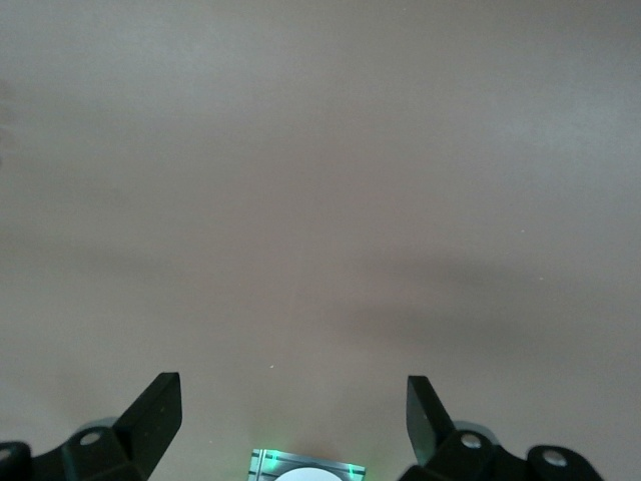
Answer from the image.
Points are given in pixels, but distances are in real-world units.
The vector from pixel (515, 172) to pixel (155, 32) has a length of 51.0 centimetres.
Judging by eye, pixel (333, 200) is 54.2 centimetres from the camera.
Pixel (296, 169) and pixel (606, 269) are 47.1 centimetres apart.
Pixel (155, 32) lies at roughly 49.2 centimetres from the camera.
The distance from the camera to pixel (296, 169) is 53.2 centimetres.
